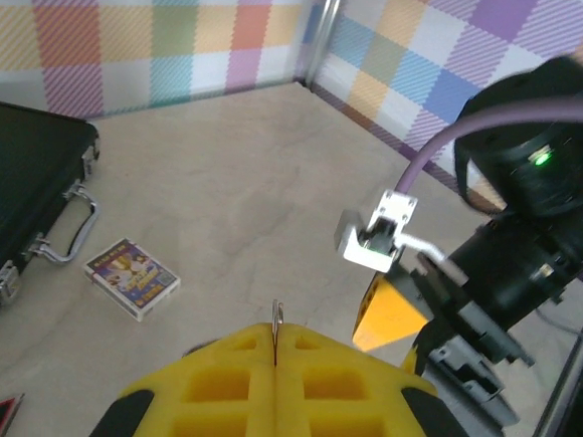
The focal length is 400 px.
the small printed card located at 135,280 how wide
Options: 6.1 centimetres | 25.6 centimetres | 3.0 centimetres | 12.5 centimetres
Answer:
6.1 centimetres
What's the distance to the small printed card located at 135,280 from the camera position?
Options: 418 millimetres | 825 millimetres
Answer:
418 millimetres
